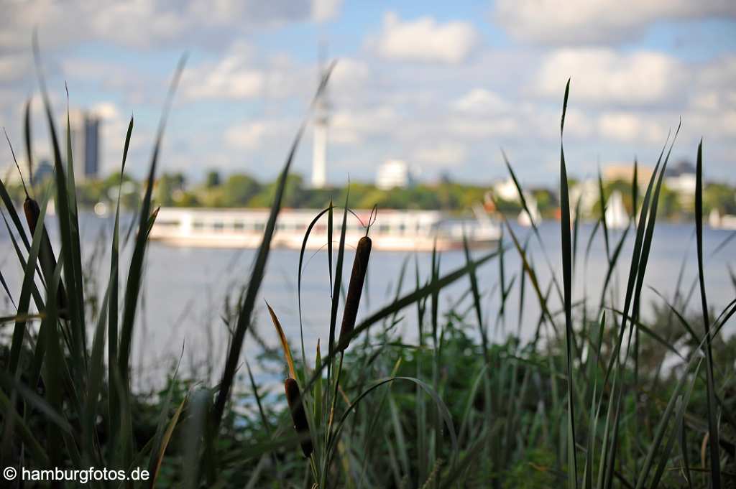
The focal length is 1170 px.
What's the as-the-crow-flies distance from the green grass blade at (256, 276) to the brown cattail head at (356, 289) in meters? 0.38 m
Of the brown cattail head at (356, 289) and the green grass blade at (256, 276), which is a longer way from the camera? the brown cattail head
